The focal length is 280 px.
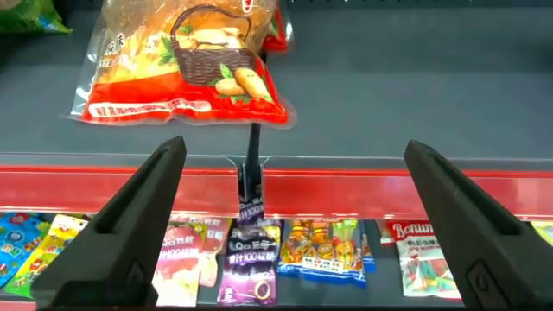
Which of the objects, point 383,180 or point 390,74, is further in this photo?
point 390,74

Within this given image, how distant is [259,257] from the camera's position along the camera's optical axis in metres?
0.603

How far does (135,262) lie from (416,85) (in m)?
0.292

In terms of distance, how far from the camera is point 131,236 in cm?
7.7

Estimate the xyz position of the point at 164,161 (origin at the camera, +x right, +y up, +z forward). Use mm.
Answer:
(-42, -1, 107)

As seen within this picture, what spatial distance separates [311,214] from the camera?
224 millimetres

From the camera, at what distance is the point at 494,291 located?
7.3cm

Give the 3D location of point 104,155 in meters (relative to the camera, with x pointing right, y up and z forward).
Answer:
(-0.137, 0.004, 0.226)

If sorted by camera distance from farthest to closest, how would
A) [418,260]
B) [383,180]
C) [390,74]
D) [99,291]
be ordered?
[418,260] > [390,74] > [383,180] > [99,291]

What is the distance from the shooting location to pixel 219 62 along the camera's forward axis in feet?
0.744

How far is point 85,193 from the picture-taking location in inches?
8.93

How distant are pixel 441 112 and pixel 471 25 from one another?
20.0cm

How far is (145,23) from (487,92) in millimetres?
327

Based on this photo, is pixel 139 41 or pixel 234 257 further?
pixel 234 257

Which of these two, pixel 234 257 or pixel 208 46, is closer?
pixel 208 46

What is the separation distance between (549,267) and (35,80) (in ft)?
1.343

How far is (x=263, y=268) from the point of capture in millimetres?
590

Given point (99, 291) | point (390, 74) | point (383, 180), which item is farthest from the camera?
point (390, 74)

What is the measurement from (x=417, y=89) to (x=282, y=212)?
0.599ft

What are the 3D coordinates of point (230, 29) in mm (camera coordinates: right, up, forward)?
(-37, 107, 231)

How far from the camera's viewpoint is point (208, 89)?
0.235 metres

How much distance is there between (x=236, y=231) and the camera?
650 mm

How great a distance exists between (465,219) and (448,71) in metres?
0.270
